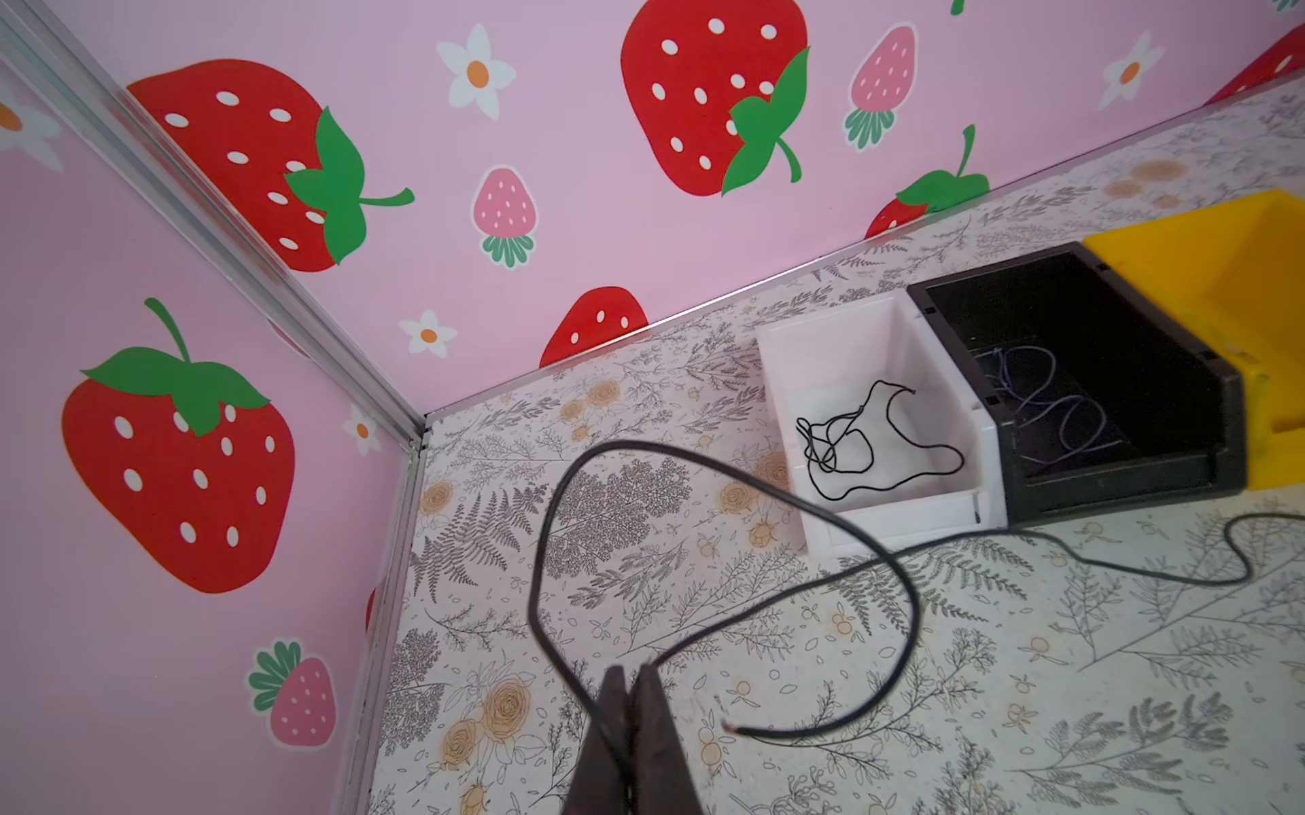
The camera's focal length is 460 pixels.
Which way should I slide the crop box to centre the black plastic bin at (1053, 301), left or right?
right
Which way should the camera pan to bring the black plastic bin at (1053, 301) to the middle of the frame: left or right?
right
